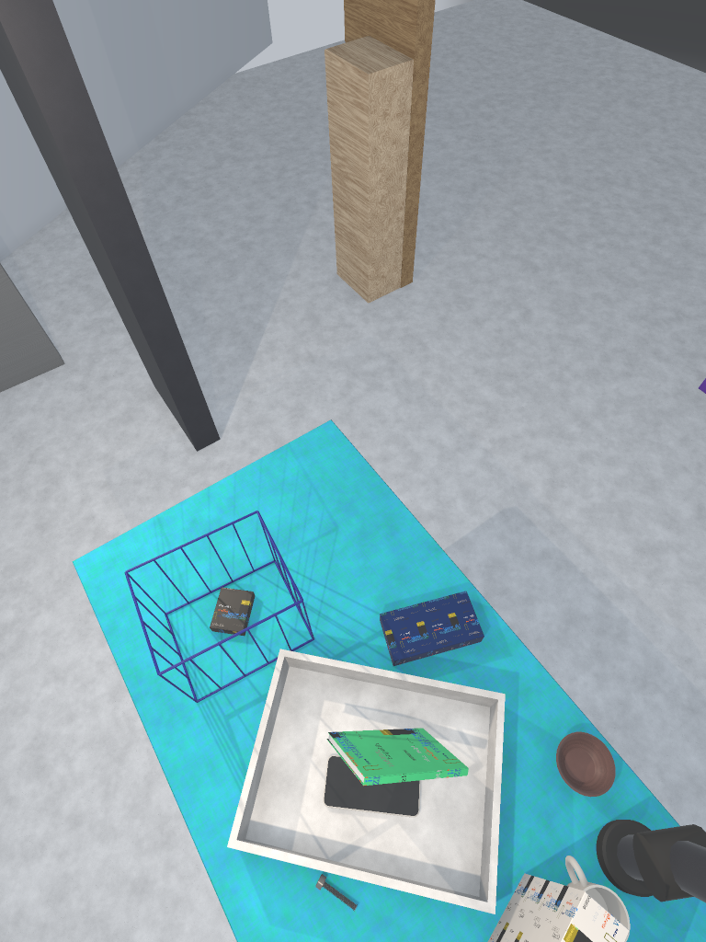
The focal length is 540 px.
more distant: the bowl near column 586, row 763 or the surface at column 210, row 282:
the surface at column 210, row 282
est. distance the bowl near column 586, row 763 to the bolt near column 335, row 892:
0.46 metres
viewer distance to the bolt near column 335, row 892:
0.84 metres
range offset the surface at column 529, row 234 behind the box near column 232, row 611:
1.81 metres
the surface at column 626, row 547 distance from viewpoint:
1.89 metres
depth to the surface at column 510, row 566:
1.87 metres
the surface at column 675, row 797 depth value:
1.49 metres
